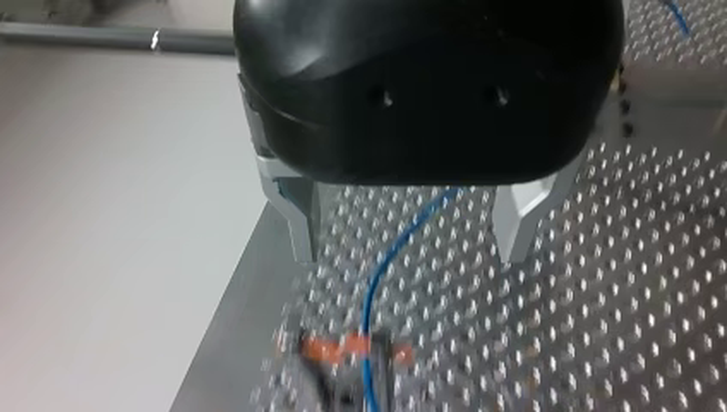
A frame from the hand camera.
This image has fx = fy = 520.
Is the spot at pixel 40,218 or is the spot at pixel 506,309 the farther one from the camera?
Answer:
The spot at pixel 40,218 is deeper.
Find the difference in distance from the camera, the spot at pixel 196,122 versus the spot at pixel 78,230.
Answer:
By about 0.099 metres.
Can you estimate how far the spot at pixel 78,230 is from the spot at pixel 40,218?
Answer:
~0.044 metres
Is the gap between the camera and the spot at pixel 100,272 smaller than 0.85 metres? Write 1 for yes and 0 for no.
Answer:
1
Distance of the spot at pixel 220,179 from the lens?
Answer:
It's roughly 0.463 metres from the lens.
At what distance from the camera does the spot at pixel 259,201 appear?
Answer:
It's roughly 0.439 metres from the lens.
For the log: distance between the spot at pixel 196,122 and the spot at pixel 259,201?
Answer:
roughly 0.149 metres
